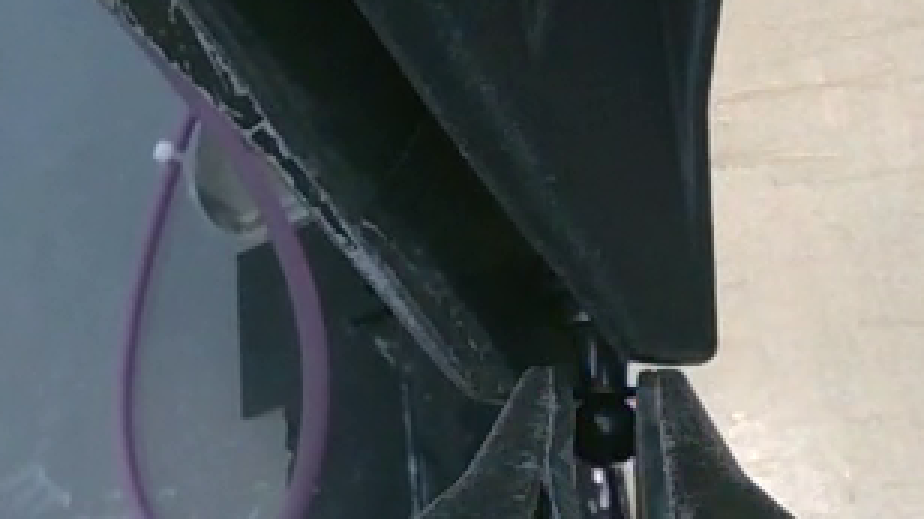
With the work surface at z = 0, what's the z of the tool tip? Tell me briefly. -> The drop is 0.201 metres.
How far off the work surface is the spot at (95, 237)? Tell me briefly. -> Its height is 0.000 metres.
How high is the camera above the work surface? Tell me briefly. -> It's 0.328 metres up.
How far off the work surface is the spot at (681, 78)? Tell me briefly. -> Its height is 0.217 metres.
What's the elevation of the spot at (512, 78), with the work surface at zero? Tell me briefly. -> It's 0.238 metres up.
